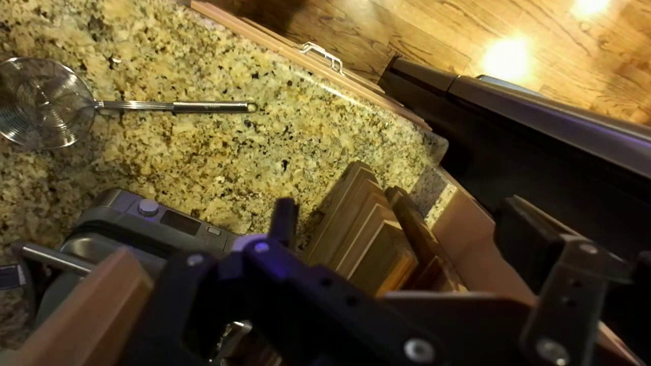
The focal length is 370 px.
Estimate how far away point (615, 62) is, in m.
1.610
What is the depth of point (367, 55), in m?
1.514
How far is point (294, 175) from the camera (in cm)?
68.2
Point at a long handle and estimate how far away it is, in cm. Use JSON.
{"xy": [179, 107], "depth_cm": 61.6}
